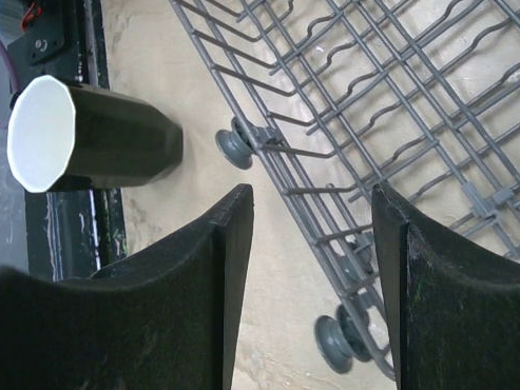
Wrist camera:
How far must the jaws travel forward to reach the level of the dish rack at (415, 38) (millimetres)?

Roughly 157 mm.

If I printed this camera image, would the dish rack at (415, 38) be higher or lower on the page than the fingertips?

The dish rack at (415, 38) is higher in the camera image.

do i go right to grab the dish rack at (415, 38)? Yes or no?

Yes

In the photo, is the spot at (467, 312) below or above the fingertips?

In the photo, the spot at (467, 312) is below the fingertips.

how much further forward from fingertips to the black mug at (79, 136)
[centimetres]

9.8 cm from the fingertips.

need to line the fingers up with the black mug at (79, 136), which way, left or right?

Left.

